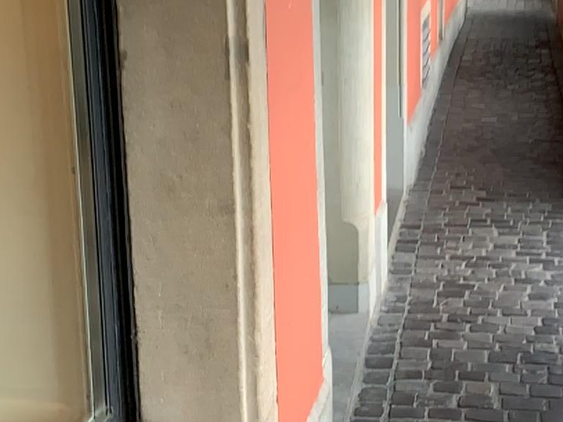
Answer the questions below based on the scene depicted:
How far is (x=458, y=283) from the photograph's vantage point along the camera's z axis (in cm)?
452

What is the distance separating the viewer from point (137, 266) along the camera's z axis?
203cm

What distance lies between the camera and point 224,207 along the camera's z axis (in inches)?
77.5

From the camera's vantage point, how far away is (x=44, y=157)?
6.80 ft

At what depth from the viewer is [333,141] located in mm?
3542

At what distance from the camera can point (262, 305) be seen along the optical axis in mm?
2054

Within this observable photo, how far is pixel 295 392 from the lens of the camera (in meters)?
2.42

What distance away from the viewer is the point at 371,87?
4150 millimetres

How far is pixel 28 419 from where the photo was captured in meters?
2.25
